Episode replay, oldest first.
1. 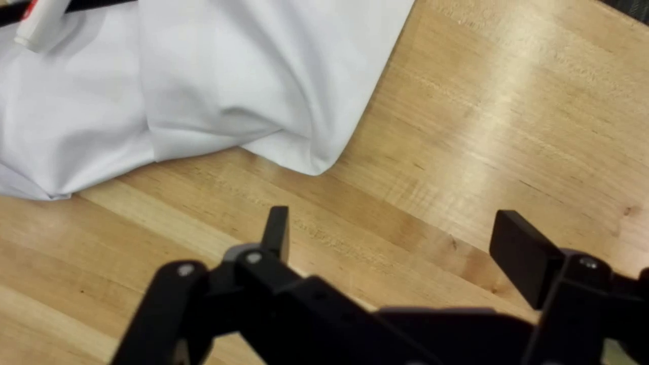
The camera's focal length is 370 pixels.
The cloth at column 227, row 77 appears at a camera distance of 9.2 in.
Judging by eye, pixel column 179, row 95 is 9.4 in from the camera.
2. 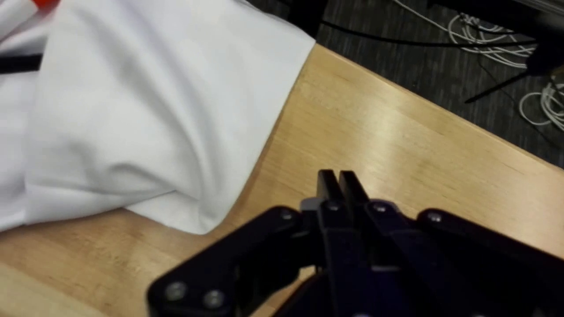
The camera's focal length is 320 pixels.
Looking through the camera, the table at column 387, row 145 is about 10.7 in away.
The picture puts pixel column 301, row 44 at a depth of 11.0 in.
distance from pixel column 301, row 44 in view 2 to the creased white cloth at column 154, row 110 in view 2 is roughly 5.4 in
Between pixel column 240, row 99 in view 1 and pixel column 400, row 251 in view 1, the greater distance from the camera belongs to pixel column 400, row 251 in view 1.
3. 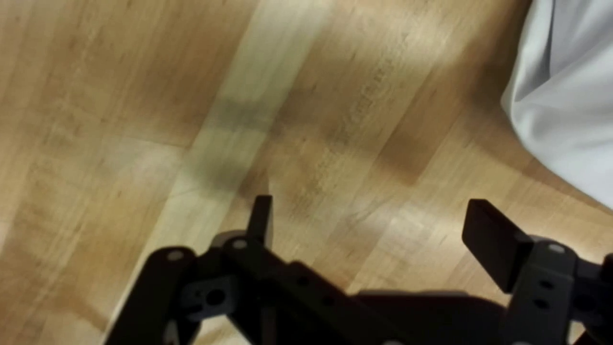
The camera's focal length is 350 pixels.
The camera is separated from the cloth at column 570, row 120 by 5.8 in.
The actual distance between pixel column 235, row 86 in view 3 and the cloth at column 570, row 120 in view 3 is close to 5.6 in.
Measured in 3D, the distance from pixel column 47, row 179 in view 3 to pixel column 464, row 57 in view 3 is 7.7 in.
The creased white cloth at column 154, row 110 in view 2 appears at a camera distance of 8.7 in.
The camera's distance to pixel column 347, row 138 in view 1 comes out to 9.6 in.
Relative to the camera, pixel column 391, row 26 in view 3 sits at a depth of 6.1 in.
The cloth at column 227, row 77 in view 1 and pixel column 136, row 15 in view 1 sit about 2.9 in from each other.
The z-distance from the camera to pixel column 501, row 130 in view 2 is 47.2 in.
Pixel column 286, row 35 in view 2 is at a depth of 11.0 in.
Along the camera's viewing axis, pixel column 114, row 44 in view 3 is 5.5 in out.
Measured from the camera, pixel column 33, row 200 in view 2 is 8.3 in away.
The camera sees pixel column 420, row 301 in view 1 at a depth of 11.5 in.
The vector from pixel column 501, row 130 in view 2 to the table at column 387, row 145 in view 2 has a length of 46.3 in.
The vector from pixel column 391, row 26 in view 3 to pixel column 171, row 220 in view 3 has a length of 5.3 in.
